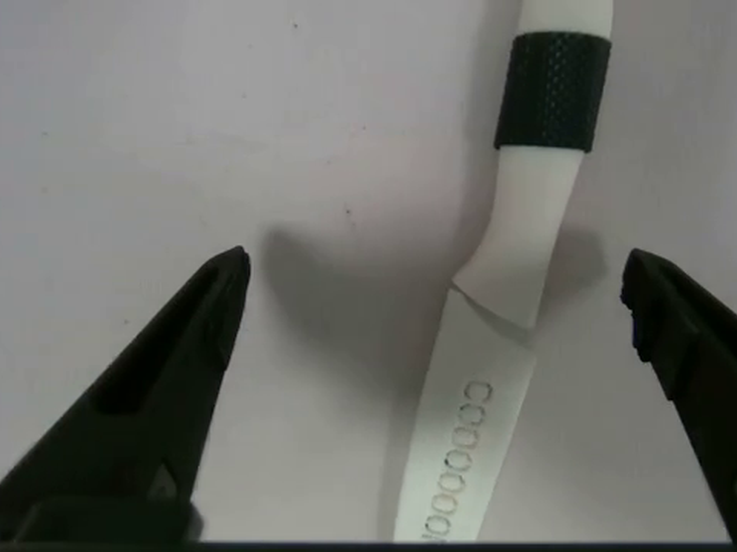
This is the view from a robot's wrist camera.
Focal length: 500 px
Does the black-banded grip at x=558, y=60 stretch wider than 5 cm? No.
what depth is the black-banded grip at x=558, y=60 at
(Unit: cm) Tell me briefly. The black-banded grip at x=558, y=60 is at a depth of 11.0 cm.
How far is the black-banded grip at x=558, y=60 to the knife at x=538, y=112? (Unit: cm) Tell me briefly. The black-banded grip at x=558, y=60 and the knife at x=538, y=112 sit about 1.2 cm from each other.
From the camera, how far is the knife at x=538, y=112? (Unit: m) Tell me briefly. The knife at x=538, y=112 appears at a camera distance of 0.114 m.
